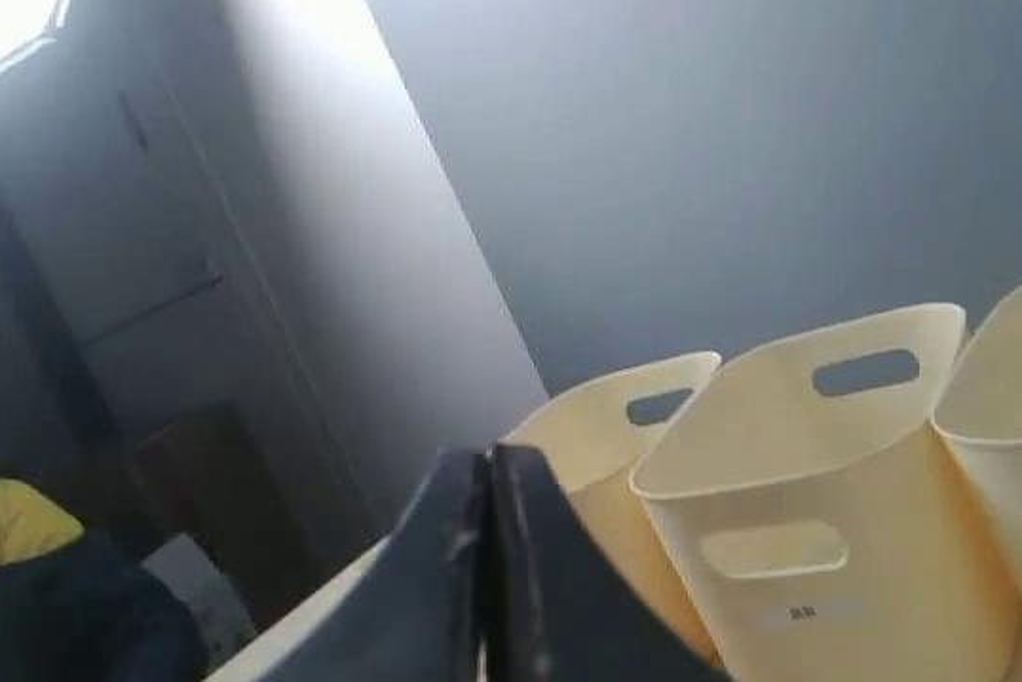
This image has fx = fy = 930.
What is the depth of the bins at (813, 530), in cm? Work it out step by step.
Actual size ≈ 16.2 cm
Endpoints: (670, 558), (972, 501)
Size in the image = √((972 − 670)² + (558 − 501)²) = 307 px
Depth = focal length × actual size / size in the image = 930 × 16.2 / 307 = 49.1 cm
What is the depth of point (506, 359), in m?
1.610
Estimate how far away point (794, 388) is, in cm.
70.6
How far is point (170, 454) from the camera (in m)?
2.174
